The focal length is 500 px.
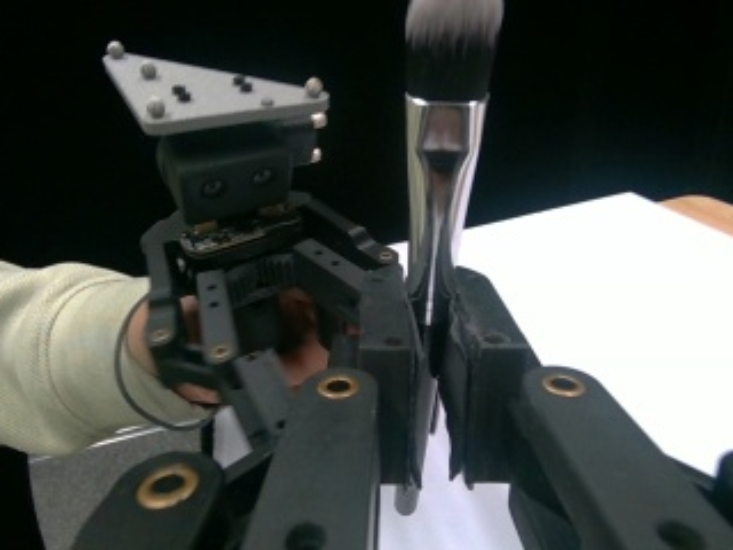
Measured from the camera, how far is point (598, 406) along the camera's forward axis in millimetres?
63

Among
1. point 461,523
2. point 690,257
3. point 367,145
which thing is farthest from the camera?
point 367,145

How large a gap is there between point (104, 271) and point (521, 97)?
3.162 feet

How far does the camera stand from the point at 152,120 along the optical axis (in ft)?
0.503

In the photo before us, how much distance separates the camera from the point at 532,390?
0.220ft

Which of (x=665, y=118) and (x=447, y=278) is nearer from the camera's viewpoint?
(x=447, y=278)

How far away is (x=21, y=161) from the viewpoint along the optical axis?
0.872 metres

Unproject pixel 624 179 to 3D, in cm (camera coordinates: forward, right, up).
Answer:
(123.0, 64.9, 23.9)

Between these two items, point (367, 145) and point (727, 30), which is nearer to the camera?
point (367, 145)

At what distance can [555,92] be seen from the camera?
107.2cm

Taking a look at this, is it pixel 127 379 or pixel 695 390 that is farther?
pixel 695 390

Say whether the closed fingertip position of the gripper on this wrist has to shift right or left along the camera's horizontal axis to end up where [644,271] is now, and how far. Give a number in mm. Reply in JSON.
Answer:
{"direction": "right", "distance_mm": 240}

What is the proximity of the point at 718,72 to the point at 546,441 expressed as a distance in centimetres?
146.8

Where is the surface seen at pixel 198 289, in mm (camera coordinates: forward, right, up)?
(190, -64, -6)

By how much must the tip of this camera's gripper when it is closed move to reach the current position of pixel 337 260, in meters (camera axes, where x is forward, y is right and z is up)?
(0.078, -0.023, 0.014)

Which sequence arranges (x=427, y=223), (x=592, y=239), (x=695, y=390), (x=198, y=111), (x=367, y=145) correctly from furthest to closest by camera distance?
(x=367, y=145)
(x=592, y=239)
(x=695, y=390)
(x=198, y=111)
(x=427, y=223)

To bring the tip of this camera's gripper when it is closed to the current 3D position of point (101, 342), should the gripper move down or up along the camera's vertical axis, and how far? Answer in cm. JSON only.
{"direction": "down", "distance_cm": 2.7}

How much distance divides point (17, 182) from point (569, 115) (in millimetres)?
1111

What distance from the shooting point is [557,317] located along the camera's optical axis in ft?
1.307

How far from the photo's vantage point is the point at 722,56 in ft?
3.771

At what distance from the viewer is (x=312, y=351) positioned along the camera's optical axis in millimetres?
232

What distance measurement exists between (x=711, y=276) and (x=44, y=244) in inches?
41.17

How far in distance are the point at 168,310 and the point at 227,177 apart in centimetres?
5.2

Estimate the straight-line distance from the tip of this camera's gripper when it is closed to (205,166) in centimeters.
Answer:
10.2

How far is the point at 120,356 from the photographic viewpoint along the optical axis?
261mm

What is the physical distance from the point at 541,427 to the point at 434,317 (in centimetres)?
3.3

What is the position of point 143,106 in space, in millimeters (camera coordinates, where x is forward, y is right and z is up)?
(159, -71, 54)
